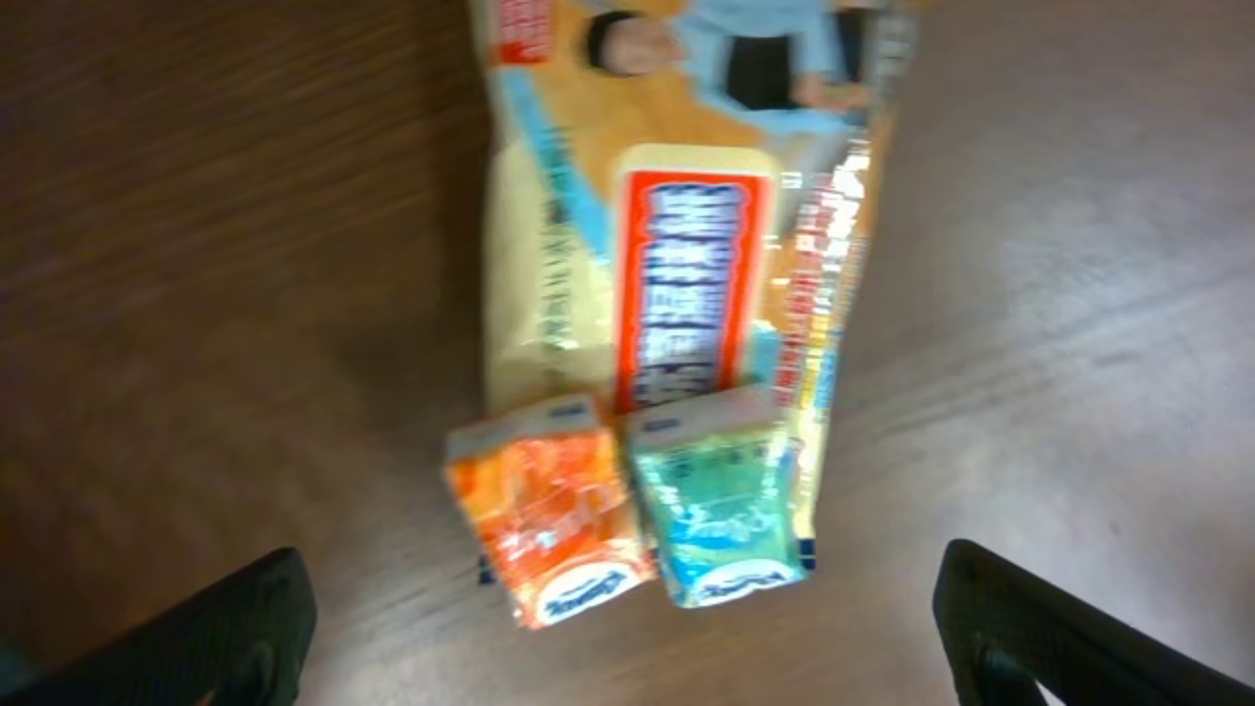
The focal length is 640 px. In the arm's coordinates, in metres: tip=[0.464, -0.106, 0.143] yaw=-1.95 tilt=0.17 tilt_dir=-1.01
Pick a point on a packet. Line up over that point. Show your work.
Packet: pixel (534, 479)
Where the gripper would land: (589, 342)
Offset right in the image ≈ -0.018 m
Offset up in the image ≈ -0.038 m
Image right, in the arm's axes = (cos(yaw), sin(yaw)) = (cos(-1.95), sin(-1.95)) = (-0.370, -0.929)
Image up, in the arm's axes = (-sin(yaw), cos(yaw)) = (0.929, -0.370)
Move = offset right × image right + offset up × image up = -0.018 × (-0.370, -0.929) + (-0.038) × (0.929, -0.370) = (-0.029, 0.031) m
New position = tip + move = (0.464, -0.106) + (-0.029, 0.031) = (0.435, -0.075) m
Length of the move = √((-0.029)² + 0.031²) = 0.042 m
Lined up already (within 0.02 m)? 0.042 ≥ 0.02, so no
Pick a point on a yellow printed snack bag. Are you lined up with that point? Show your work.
Yellow printed snack bag: pixel (695, 110)
Where the gripper would land: (589, 342)
Offset right in the image ≈ 0.030 m
Offset up in the image ≈ 0.071 m
Image right, in the arm's axes = (cos(yaw), sin(yaw)) = (cos(-1.95), sin(-1.95)) = (-0.370, -0.929)
Image up, in the arm's axes = (-sin(yaw), cos(yaw)) = (0.929, -0.370)
Move = offset right × image right + offset up × image up = 0.030 × (-0.370, -0.929) + 0.071 × (0.929, -0.370) = (0.055, -0.054) m
New position = tip + move = (0.464, -0.106) + (0.055, -0.054) = (0.519, -0.160) m
Length of the move = √(0.055² + (-0.054)²) = 0.077 m
Lined up (within 0.02 m)? 0.077 ≥ 0.02, so no
